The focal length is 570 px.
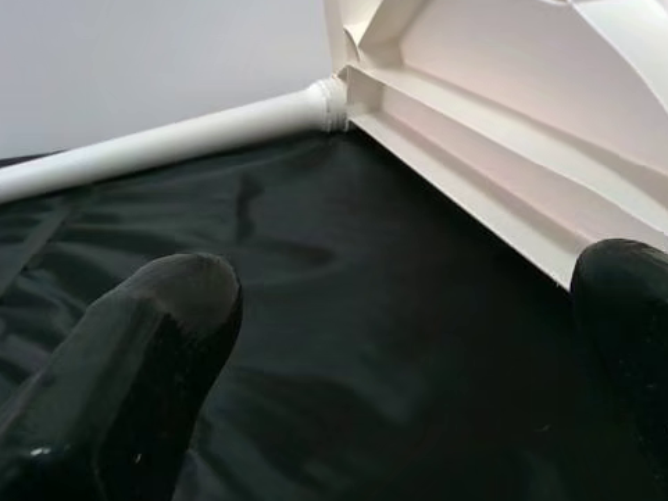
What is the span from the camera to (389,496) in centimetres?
20.0

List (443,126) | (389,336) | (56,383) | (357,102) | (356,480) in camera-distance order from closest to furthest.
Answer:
(56,383) → (356,480) → (389,336) → (443,126) → (357,102)

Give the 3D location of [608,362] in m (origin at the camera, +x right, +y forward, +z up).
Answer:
(0.044, 0.087, -0.018)

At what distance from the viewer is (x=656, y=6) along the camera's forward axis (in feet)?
0.640

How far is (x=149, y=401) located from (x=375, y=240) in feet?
0.939

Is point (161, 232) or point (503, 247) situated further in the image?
point (161, 232)

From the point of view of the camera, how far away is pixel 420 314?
0.918 ft

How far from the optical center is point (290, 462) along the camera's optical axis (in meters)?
0.217

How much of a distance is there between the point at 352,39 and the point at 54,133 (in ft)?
1.070

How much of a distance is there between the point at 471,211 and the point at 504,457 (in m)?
0.172

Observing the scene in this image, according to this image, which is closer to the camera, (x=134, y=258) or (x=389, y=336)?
(x=389, y=336)

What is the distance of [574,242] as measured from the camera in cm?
26.8

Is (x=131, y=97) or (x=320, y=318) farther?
(x=131, y=97)

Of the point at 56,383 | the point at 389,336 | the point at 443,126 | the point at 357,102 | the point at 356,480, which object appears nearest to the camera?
the point at 56,383

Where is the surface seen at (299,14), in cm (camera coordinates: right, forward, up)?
(-3.3, 52.9, 22.6)

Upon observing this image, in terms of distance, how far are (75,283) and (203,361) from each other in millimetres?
312

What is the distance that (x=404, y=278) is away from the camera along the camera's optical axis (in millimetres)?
308

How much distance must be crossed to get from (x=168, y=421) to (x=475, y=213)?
293mm

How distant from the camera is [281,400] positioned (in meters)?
0.244

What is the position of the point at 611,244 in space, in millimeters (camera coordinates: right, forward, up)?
(46, 91, 1)

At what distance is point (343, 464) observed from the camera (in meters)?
0.214

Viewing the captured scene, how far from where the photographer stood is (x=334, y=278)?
318 mm

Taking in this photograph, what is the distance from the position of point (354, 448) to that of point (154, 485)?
0.527ft
